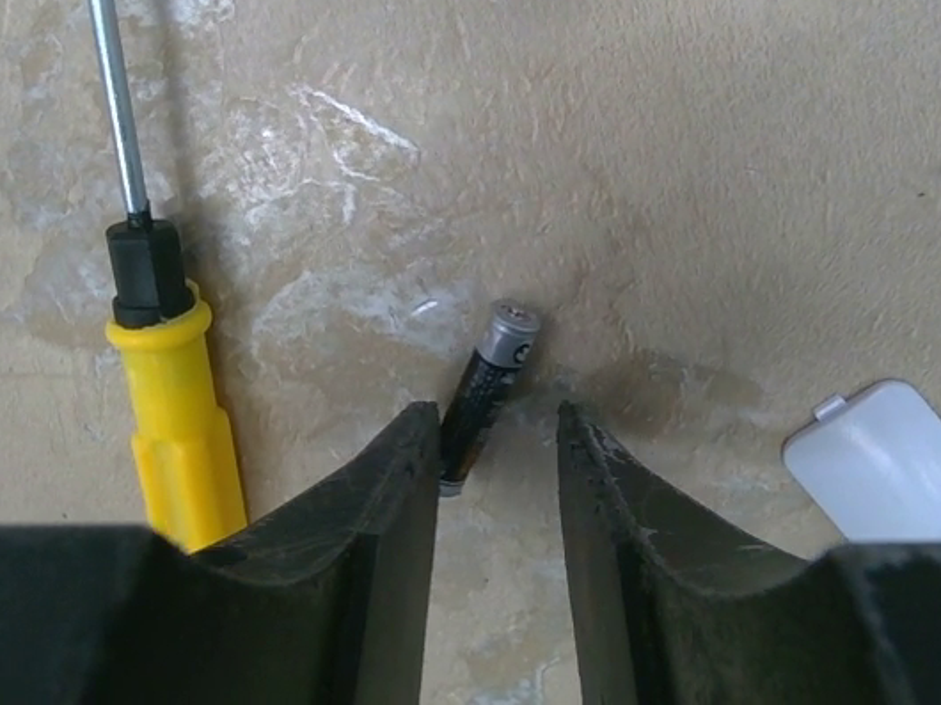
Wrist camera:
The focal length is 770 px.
- Determine if the end effector, advanced 0.02 m along its pointing direction, would still be short of the small battery seen at (501, 350). Write 1 for yes and 0 for no.
- 0
- Is the screwdriver seen at (162, 313) less than 0.1 m from where the fingers end? Write 1 for yes and 0 for no.
- 1
